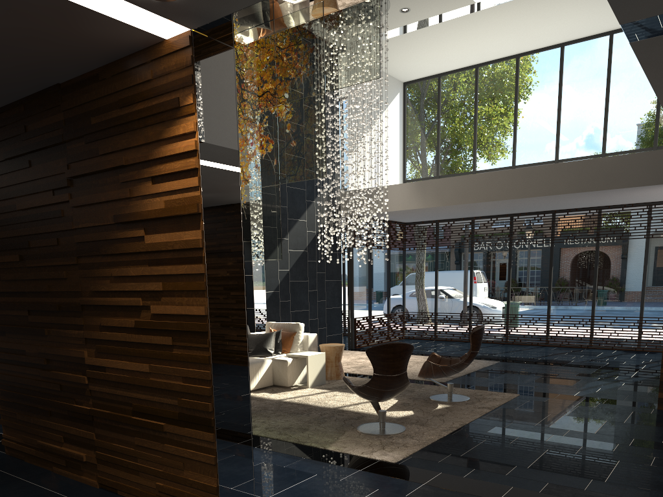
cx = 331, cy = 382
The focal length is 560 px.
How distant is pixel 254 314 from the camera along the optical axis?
9.66 meters

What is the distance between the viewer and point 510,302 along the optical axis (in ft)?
40.2

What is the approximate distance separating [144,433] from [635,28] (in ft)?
12.3

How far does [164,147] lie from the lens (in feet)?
10.3

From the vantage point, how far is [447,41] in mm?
10670

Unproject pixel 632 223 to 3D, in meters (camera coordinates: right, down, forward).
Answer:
(5.75, -3.04, 10.66)

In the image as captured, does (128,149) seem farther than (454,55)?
No

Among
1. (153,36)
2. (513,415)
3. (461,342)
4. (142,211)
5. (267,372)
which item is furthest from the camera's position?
(461,342)

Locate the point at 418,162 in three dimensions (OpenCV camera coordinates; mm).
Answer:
(2029, -5123, 13006)

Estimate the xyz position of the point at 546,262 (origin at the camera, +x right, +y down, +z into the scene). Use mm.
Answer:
(4506, -2516, 11684)

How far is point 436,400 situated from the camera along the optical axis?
6823 millimetres

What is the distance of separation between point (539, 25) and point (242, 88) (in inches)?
329

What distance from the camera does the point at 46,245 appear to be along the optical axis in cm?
406

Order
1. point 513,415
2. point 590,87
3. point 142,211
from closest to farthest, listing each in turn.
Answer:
point 142,211 < point 513,415 < point 590,87

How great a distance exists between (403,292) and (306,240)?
12.8 feet

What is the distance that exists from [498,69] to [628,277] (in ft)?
16.7

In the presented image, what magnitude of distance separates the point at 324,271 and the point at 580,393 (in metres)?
5.69

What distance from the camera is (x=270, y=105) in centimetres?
422

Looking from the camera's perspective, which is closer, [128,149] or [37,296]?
[128,149]

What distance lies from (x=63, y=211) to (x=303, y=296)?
695 cm

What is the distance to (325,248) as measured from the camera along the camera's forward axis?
32.8ft

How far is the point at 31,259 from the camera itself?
13.9ft
